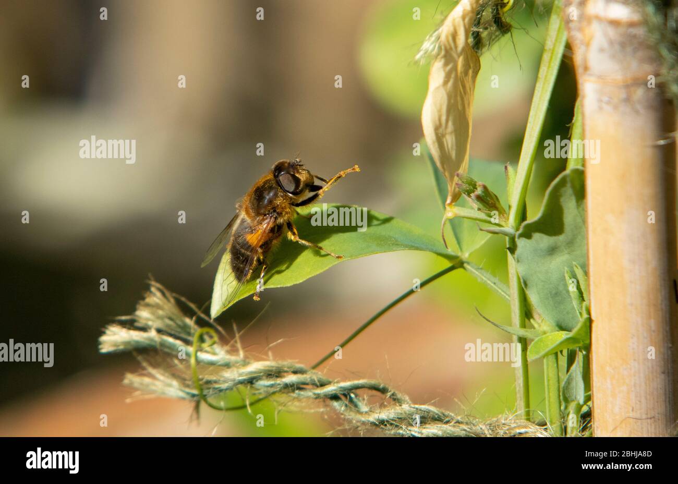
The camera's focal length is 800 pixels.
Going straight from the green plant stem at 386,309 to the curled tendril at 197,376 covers 2.4cm.
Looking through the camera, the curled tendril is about 9.4cm away.
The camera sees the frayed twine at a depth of 9.6cm.
